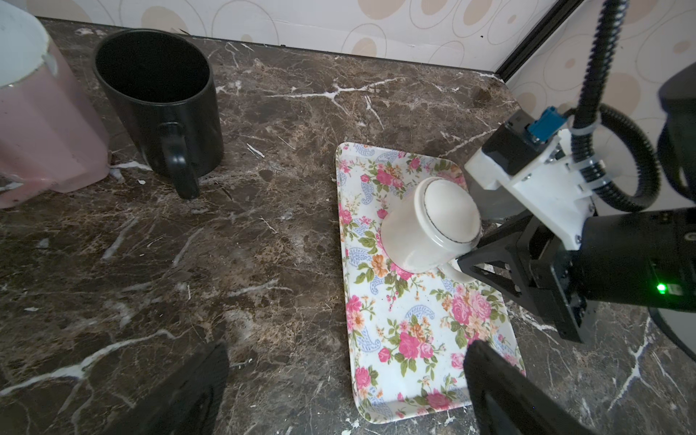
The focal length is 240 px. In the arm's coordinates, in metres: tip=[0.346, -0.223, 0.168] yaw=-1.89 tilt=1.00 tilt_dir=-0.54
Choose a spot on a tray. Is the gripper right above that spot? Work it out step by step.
Tray: pixel (414, 318)
Where the gripper would land: (288, 360)
Offset right in the picture ≈ 0.138 m
Offset up in the picture ≈ 0.037 m
Picture right, in the arm's axes = (cos(yaw), sin(yaw)) = (cos(-1.89), sin(-1.89)) = (-0.314, -0.949)
Picture up, in the arm's axes = (-sin(yaw), cos(yaw)) = (0.949, -0.314)
Move = offset right · picture right + offset up · picture up = 0.138 · (-0.314, -0.949) + 0.037 · (0.949, -0.314) = (-0.008, -0.143) m
New position = tip + move = (0.346, -0.223) + (-0.008, -0.143) = (0.338, -0.366) m
Length of the move = √((-0.008)² + (-0.143)²) = 0.143 m
Lined up (within 0.02 m)? 0.143 ≥ 0.02, so no
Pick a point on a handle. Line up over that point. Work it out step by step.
Handle: pixel (177, 160)
Where the gripper would land: (288, 360)
Offset right in the picture ≈ -0.108 m
Offset up in the picture ≈ 0.131 m
Picture right, in the arm's axes = (cos(yaw), sin(yaw)) = (cos(-1.89), sin(-1.89)) = (-0.314, -0.949)
Picture up, in the arm's axes = (-sin(yaw), cos(yaw)) = (0.949, -0.314)
Move = offset right · picture right + offset up · picture up = -0.108 · (-0.314, -0.949) + 0.131 · (0.949, -0.314) = (0.158, 0.061) m
New position = tip + move = (0.346, -0.223) + (0.158, 0.061) = (0.504, -0.162) m
Length of the move = √(0.158² + 0.061²) = 0.169 m
Lined up to begin with (within 0.02 m)? 0.169 ≥ 0.02, so no
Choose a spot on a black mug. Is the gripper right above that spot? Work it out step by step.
Black mug: pixel (153, 71)
Where the gripper would land: (288, 360)
Offset right in the picture ≈ -0.156 m
Offset up in the picture ≈ 0.224 m
Picture right, in the arm's axes = (cos(yaw), sin(yaw)) = (cos(-1.89), sin(-1.89)) = (-0.314, -0.949)
Picture up, in the arm's axes = (-sin(yaw), cos(yaw)) = (0.949, -0.314)
Move = offset right · picture right + offset up · picture up = -0.156 · (-0.314, -0.949) + 0.224 · (0.949, -0.314) = (0.262, 0.078) m
New position = tip + move = (0.346, -0.223) + (0.262, 0.078) = (0.608, -0.145) m
Length of the move = √(0.262² + 0.078²) = 0.273 m
Lined up (within 0.02 m)? 0.273 ≥ 0.02, so no
